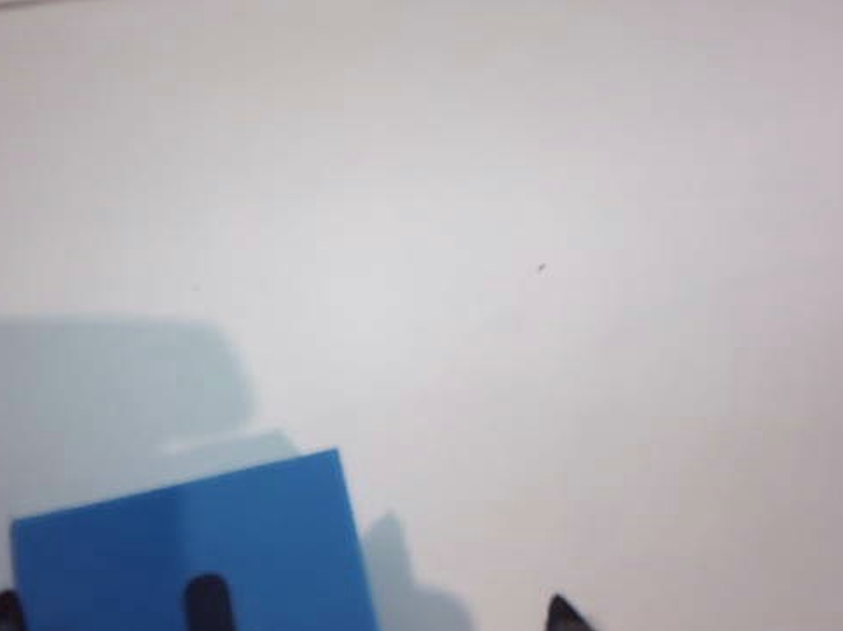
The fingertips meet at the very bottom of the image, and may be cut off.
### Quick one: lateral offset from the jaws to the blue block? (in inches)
Left: 1.1in

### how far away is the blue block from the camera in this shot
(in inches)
Approx. 4.6in

